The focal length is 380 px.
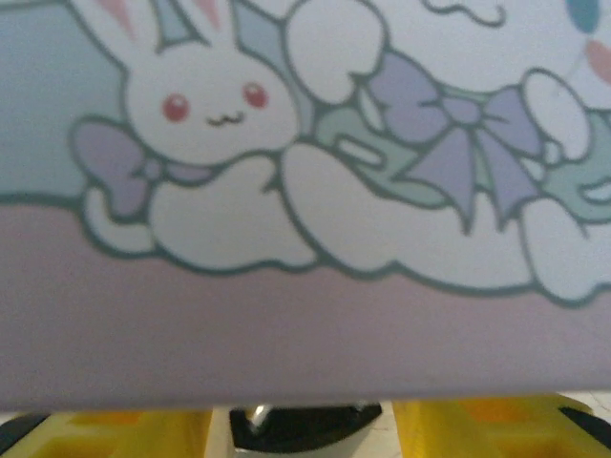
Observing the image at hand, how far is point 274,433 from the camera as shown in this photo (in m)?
0.092

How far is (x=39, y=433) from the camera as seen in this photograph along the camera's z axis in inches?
2.22

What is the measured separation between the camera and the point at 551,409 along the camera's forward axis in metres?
0.061

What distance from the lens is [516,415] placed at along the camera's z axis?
0.198 feet

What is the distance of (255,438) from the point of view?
0.303ft

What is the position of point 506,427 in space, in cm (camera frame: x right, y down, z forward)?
(3.1, 3.0, 5.6)

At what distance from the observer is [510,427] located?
0.056 m

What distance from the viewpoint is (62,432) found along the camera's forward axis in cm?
5.7

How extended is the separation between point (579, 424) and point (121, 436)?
70 millimetres

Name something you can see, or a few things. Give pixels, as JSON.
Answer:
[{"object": "padlock", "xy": [310, 418]}, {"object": "bunny tin", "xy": [286, 191]}]

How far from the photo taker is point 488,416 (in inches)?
2.42

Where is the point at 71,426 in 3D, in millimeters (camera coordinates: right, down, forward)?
(-36, 31, 58)
